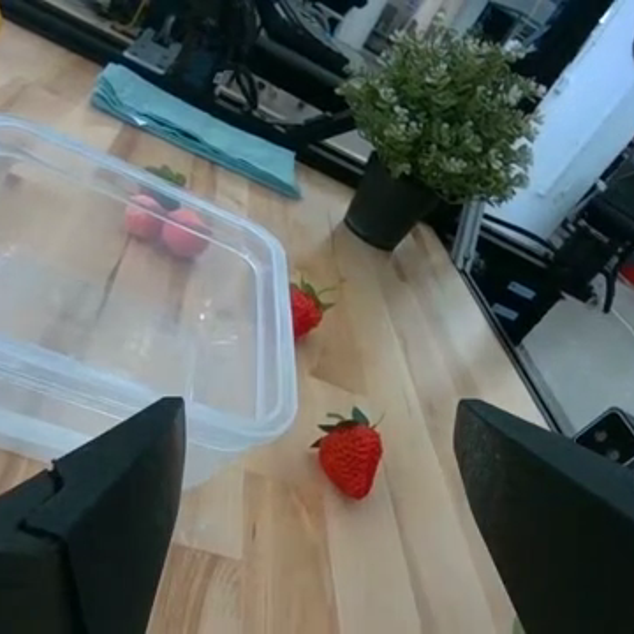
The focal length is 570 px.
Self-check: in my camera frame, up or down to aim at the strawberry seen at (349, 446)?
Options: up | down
down
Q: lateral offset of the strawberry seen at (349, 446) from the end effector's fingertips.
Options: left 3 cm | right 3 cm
right 3 cm
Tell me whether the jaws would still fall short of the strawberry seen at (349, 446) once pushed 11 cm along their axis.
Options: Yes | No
Yes
